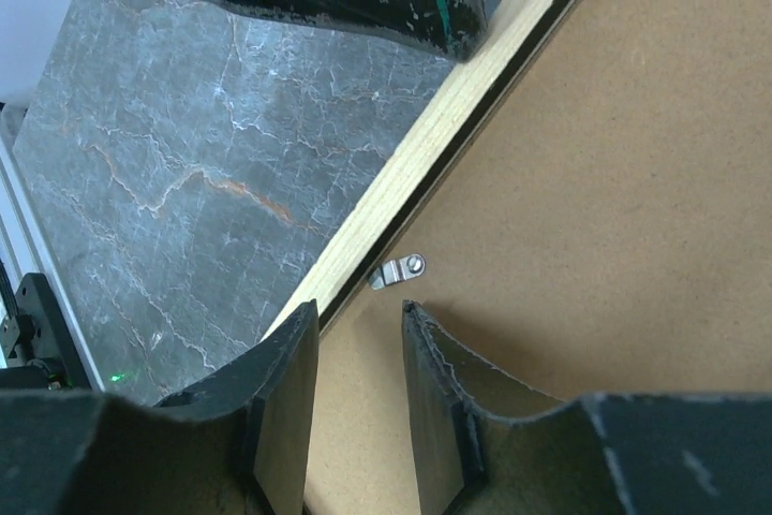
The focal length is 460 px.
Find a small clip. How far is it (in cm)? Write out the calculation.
Position in the image: (401, 267)
Endpoints: (368, 280), (424, 261)
Size in pixels = √((424 - 368)² + (280 - 261)²) = 59 px
Actual size ≈ 2.1 cm
Depth = focal length · actual size / size in pixels = 460 · 2.1 / 59 = 16.4 cm
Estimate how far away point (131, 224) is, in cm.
27.6
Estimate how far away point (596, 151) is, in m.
0.127
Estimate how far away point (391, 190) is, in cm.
15.2
